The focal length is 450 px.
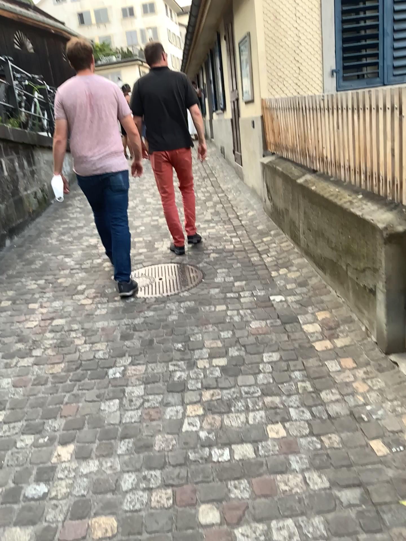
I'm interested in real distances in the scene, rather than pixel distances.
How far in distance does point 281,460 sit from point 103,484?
73 centimetres

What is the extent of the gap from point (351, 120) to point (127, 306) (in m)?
1.96

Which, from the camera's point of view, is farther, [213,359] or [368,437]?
[213,359]

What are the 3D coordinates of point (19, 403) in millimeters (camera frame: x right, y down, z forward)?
(-970, 708, 2373)

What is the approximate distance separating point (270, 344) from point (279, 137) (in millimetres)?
2530

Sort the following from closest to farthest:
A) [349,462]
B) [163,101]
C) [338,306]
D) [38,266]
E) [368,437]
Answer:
[349,462]
[368,437]
[338,306]
[163,101]
[38,266]

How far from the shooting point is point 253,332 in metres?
2.85

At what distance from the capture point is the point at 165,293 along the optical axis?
3.51 m

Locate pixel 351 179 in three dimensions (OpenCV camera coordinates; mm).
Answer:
(901, -547, 2766)

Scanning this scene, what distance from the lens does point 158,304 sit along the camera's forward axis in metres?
3.34

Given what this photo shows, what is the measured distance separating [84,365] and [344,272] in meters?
1.73

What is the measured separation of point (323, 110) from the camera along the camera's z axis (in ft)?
9.99

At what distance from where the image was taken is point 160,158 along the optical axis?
13.2ft

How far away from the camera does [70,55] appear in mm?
3201

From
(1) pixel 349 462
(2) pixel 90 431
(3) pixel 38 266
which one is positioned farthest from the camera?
(3) pixel 38 266

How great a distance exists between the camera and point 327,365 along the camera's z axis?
7.99 feet

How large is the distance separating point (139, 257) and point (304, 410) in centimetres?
255

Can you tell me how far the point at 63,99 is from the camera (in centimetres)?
322

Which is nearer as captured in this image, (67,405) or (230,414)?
(230,414)

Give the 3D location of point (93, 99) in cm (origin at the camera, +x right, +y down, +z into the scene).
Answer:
(-79, -120, 320)

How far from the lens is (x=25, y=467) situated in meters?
1.94

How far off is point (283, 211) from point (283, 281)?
43.6 inches
